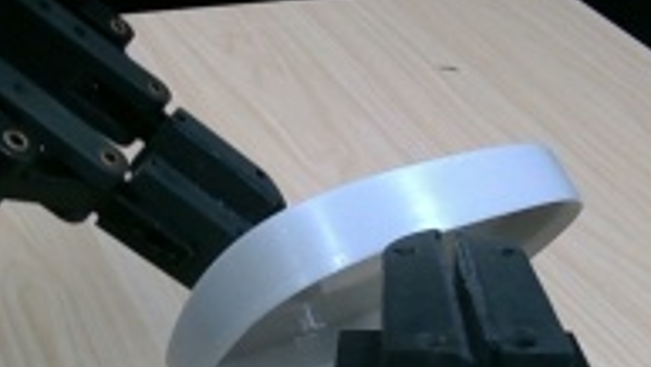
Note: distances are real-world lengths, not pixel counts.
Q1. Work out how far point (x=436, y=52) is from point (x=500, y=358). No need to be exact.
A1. 478 mm

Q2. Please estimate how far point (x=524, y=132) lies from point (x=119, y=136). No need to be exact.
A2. 320 mm

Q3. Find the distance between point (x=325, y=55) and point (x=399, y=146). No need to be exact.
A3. 99 mm

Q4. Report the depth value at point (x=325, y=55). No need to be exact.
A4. 495 mm

